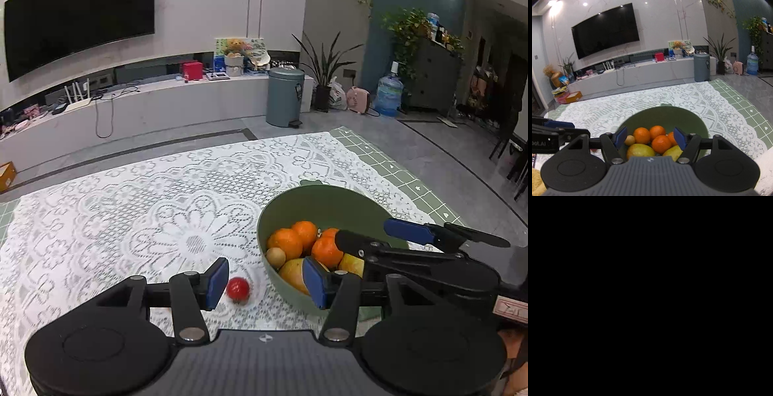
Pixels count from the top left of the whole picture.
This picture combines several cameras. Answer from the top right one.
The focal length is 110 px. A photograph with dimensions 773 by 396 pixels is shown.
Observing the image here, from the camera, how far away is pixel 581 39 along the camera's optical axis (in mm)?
1530

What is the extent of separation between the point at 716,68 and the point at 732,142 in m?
1.861

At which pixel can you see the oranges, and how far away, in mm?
(641, 135), 257 mm

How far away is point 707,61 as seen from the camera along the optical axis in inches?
53.03

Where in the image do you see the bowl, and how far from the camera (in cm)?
(667, 114), 29.5 cm

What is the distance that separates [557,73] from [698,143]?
2692 millimetres

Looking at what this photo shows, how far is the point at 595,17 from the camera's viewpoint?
4.409 ft

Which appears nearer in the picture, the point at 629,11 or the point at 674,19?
the point at 629,11

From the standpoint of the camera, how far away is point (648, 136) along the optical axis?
0.856ft

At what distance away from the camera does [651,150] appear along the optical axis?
22.0cm

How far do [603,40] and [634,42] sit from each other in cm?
53.8

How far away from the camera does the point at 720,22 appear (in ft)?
4.553

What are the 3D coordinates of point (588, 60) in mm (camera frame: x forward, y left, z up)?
(1824, 1186, 780)

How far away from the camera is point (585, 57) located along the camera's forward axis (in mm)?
1786

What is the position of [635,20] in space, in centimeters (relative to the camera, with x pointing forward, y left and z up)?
(142.2, 24.3, 126.5)

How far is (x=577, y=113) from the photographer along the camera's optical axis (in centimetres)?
52.0

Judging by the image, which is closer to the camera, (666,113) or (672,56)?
(666,113)

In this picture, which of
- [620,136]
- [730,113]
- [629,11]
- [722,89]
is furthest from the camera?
[629,11]

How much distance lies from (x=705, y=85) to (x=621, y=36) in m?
1.598
